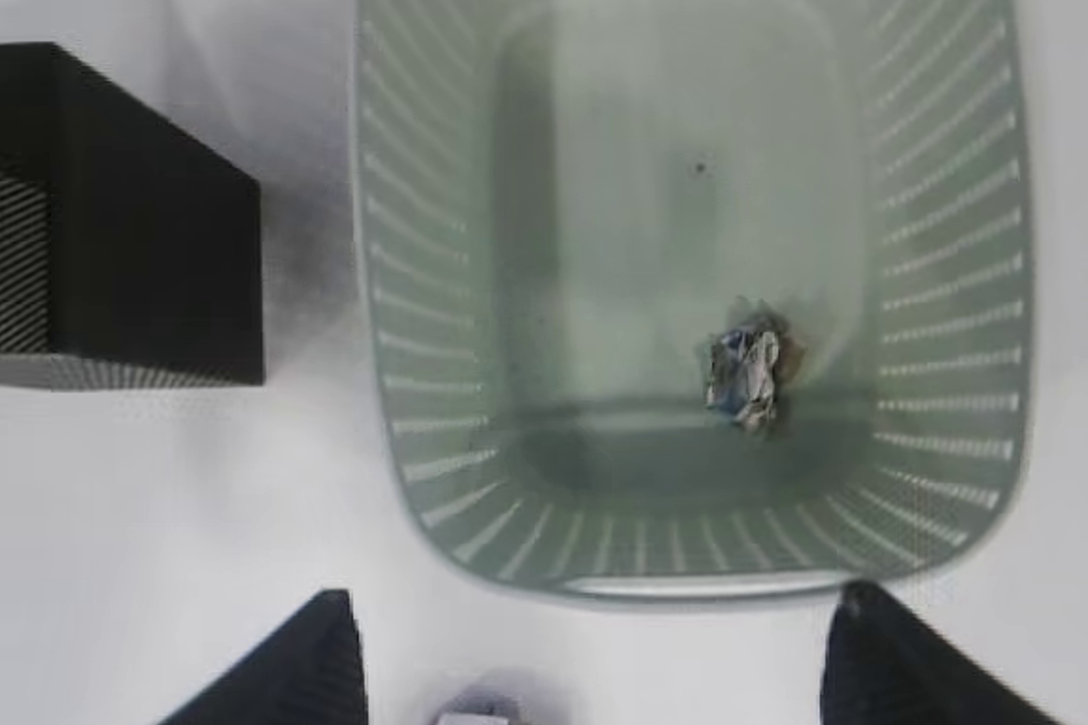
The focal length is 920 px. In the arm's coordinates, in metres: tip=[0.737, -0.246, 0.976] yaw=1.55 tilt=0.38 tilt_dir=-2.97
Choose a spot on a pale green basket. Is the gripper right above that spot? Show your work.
Pale green basket: at (588, 170)
Where the gripper would land: (619, 463)
Gap right in the picture: about -0.011 m
Gap up in the picture: about 0.097 m
Picture right, in the arm's axes = (cos(yaw), sin(yaw)) = (cos(1.55), sin(1.55)) = (0.021, 1.000)
Picture up, in the arm's axes = (-sin(yaw), cos(yaw)) = (-1.000, 0.021)
Move = gap right * picture right + gap up * picture up = -0.011 * (0.021, 1.000) + 0.097 * (-1.000, 0.021) = (-0.097, -0.009) m
Target = tip + move = (0.737, -0.246) + (-0.097, -0.009) = (0.640, -0.255) m
Length of the move = sqrt((-0.097)^2 + (-0.009)^2) = 0.097 m
Lined up (within 0.02 m)? 0.097 >= 0.02, so no
